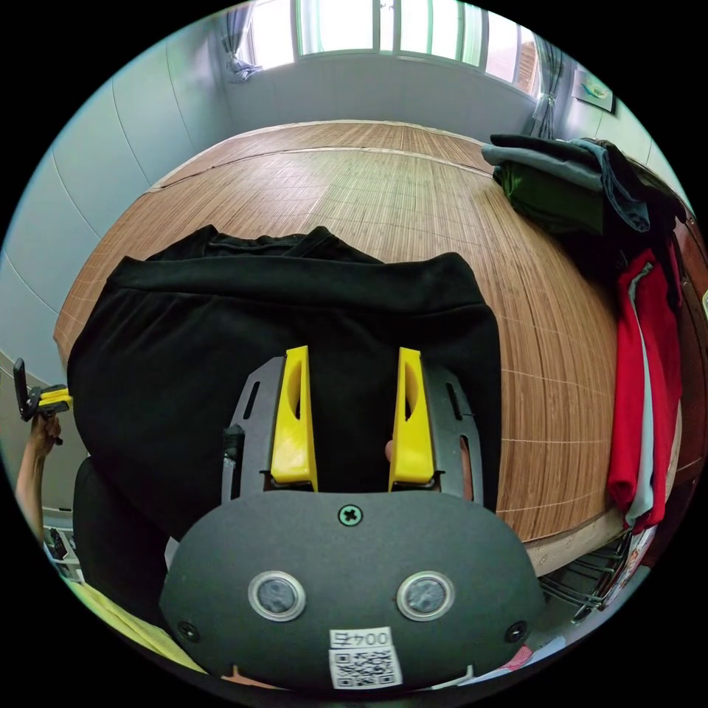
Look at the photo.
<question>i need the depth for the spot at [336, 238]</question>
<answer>22.8 cm, roughly.</answer>
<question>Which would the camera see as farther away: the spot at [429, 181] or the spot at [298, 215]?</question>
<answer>Probably the spot at [429, 181].</answer>
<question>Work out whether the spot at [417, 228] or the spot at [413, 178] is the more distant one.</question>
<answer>It's the spot at [413, 178].</answer>
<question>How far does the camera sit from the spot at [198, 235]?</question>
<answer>It's roughly 23.3 cm from the lens.</answer>
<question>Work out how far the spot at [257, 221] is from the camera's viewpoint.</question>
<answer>26.0 cm from the camera.</answer>
